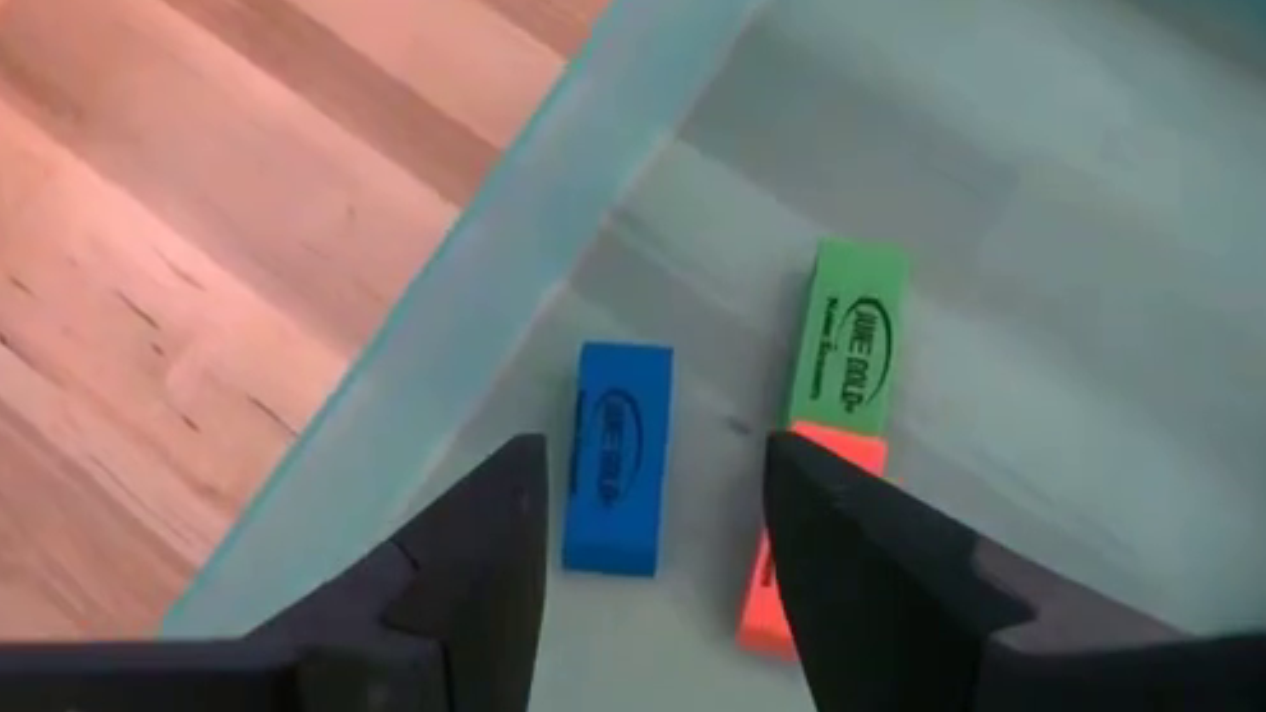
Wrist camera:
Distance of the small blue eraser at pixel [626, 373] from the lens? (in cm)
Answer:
approx. 17.8 cm
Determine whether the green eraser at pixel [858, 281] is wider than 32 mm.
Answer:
no
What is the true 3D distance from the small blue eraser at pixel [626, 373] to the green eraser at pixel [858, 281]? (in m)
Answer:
approx. 0.054 m
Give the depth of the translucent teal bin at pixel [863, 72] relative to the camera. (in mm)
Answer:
approx. 192 mm
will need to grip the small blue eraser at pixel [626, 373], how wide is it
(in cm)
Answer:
approx. 2.0 cm
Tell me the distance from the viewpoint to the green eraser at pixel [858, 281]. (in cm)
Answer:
approx. 17.8 cm
